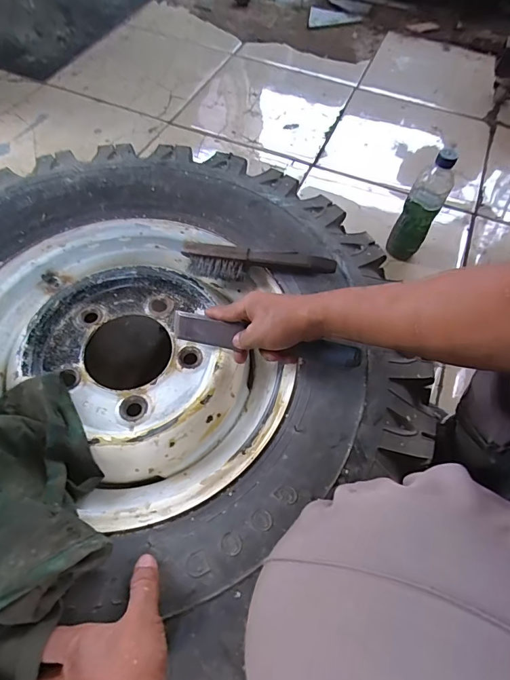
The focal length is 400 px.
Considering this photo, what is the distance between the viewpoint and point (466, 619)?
0.117 meters

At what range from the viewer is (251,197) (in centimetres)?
61.4

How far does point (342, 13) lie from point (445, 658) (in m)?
1.756

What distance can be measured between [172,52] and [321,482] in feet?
4.562

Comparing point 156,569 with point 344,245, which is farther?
point 344,245

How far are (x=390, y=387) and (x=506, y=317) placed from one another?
0.604 feet

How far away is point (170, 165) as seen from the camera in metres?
0.648

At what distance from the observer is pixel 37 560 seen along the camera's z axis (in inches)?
12.88

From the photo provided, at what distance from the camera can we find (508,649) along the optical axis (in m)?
0.113

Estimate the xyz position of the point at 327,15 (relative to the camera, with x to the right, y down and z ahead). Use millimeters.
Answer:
(248, -1102, 1362)

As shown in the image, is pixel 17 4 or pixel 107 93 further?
pixel 17 4

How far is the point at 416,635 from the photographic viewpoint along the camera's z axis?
116mm

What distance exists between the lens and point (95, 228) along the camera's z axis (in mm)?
614

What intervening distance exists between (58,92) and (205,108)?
40.0cm

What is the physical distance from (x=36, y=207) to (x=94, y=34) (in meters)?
0.992

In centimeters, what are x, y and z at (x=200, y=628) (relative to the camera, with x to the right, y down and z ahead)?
(-4.7, 24.5, 34.1)

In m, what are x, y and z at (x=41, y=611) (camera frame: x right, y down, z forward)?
(-0.172, 0.220, 0.323)

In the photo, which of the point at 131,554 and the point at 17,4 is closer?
the point at 131,554

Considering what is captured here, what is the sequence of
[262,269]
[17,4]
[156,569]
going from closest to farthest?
[156,569], [262,269], [17,4]

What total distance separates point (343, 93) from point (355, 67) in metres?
0.074

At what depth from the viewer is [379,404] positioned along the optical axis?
455 mm

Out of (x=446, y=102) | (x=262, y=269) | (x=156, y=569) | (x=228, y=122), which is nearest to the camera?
(x=156, y=569)

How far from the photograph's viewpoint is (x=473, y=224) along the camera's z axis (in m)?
0.916
